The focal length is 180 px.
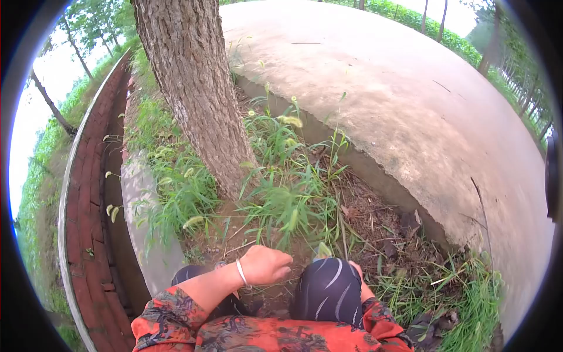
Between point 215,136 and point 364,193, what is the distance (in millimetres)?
616

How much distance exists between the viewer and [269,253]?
1.092ft

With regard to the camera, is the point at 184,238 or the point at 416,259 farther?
the point at 184,238

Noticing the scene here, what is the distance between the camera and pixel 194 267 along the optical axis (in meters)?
0.343

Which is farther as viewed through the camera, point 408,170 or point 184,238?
point 184,238

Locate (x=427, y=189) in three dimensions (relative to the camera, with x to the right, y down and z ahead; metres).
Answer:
(0.575, 0.048, 0.564)

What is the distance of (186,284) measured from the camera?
0.264 metres

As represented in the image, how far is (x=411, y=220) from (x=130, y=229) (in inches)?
58.10

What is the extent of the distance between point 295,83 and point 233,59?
51.6cm

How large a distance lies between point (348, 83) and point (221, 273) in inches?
44.78

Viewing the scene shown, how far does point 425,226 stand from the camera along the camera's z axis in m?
0.542

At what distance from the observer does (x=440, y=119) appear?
2.704 ft

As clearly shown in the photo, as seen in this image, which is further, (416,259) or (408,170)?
(408,170)

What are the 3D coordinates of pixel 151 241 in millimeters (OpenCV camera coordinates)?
(-557, 267, 560)

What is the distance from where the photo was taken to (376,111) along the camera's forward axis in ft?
2.654

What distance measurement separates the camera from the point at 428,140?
71.2 cm

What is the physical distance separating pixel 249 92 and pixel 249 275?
1.093 meters

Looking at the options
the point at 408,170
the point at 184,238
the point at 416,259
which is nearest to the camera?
the point at 416,259

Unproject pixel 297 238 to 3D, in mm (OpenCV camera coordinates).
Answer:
(51, 247, 708)

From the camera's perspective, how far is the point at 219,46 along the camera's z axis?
0.257m

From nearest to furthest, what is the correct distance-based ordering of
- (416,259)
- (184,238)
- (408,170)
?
1. (416,259)
2. (408,170)
3. (184,238)

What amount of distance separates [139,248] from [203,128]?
904 mm

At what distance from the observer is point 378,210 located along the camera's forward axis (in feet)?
2.189
